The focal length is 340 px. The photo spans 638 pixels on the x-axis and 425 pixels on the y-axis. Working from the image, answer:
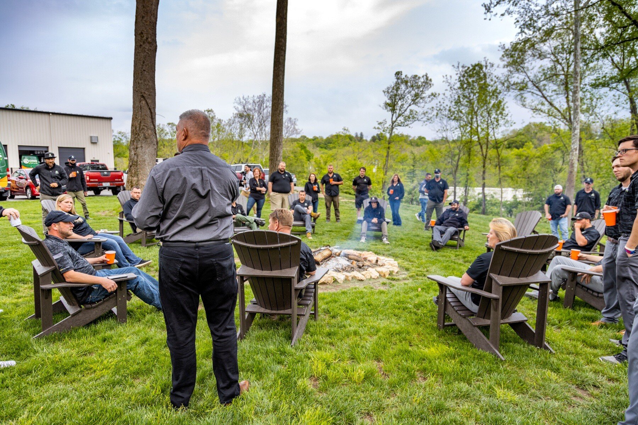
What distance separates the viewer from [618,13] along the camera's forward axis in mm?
11875

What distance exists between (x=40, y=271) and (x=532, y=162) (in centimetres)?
2619

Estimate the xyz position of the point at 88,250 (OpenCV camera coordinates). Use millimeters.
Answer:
(-3350, 548, 4953)

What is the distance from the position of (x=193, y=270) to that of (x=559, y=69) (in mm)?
21045

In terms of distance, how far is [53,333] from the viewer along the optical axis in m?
3.12

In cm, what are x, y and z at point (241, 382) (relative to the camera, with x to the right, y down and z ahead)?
(-55, 119, 239)

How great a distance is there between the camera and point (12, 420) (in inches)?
80.5

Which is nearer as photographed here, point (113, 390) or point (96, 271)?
point (113, 390)

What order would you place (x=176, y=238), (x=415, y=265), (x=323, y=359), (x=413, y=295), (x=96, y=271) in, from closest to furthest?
1. (x=176, y=238)
2. (x=323, y=359)
3. (x=96, y=271)
4. (x=413, y=295)
5. (x=415, y=265)

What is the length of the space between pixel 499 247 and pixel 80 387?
3278mm

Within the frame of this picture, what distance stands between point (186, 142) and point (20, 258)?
576cm

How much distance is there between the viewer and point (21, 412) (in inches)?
83.1

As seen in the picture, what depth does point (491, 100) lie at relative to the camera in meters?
19.0

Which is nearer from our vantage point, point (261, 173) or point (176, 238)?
point (176, 238)

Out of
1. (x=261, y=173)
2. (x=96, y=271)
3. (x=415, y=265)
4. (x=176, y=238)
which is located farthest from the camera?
(x=261, y=173)

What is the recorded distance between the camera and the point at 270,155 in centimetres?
1147

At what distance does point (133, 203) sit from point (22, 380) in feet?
16.6

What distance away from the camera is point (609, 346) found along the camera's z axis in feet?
10.3

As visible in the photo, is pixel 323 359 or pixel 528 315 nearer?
pixel 323 359

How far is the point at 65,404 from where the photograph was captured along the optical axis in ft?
7.18

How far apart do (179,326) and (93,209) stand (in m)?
11.7

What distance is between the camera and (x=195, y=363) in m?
2.17

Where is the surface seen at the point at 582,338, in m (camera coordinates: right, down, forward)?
(2.56, 1.22, 3.31)
